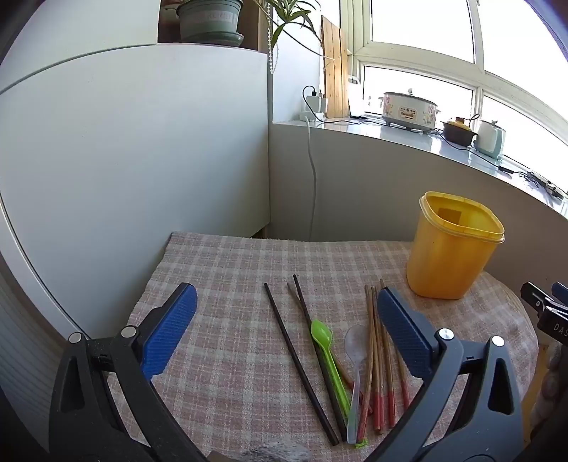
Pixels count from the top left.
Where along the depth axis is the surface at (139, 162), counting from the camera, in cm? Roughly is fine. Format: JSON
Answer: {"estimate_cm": 30}
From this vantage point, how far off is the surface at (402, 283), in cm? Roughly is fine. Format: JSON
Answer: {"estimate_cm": 32}
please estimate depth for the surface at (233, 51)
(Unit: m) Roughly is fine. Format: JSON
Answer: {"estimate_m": 0.36}
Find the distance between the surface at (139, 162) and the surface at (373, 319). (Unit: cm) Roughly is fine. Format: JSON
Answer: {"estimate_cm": 44}
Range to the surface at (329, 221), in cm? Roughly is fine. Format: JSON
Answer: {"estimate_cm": 58}
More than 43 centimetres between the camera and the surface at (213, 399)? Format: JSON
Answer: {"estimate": false}
